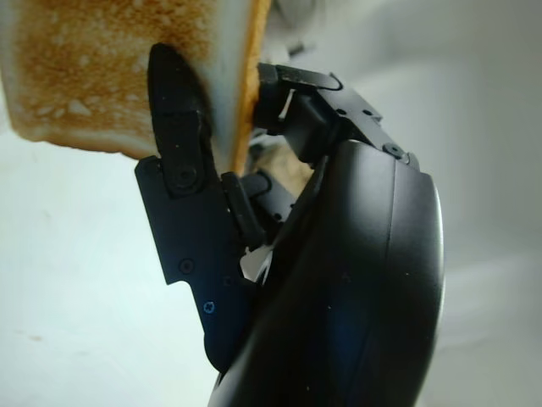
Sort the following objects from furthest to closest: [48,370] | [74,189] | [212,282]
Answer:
[74,189] > [48,370] > [212,282]

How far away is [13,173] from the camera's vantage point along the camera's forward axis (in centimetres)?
25.8

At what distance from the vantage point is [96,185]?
0.34 m

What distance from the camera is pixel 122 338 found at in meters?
0.31

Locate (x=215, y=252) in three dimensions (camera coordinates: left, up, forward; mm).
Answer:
(14, -15, 72)

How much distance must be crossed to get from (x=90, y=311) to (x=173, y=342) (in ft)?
0.47

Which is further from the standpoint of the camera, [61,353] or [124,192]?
[124,192]

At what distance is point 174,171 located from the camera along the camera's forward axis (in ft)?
0.25

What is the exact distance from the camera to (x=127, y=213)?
0.38 m

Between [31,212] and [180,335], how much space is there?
0.872 ft

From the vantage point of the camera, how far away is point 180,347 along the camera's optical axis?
15.37 inches

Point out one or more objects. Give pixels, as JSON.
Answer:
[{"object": "toast", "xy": [94, 76]}]

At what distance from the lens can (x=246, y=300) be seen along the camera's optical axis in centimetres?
6.8

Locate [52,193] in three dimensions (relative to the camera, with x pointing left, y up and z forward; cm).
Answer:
(24.2, 0.7, 28.9)

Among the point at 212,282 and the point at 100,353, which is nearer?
the point at 212,282

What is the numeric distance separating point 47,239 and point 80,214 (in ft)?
0.16

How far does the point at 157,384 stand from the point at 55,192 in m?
0.27

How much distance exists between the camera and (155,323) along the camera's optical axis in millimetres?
365
